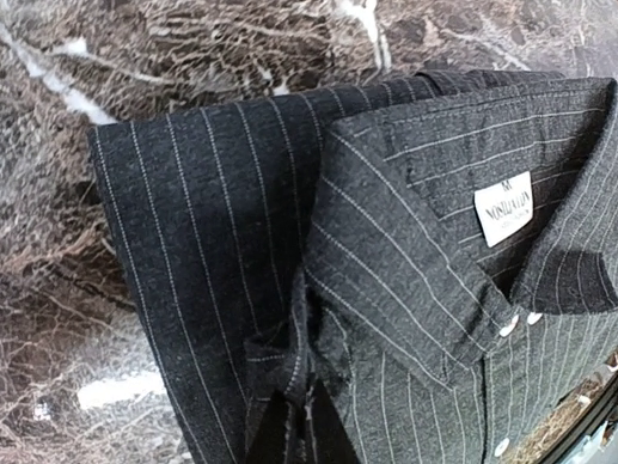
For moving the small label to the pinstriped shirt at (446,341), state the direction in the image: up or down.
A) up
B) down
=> B
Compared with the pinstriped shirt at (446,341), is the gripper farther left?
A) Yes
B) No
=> A
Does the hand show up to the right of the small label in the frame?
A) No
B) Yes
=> A
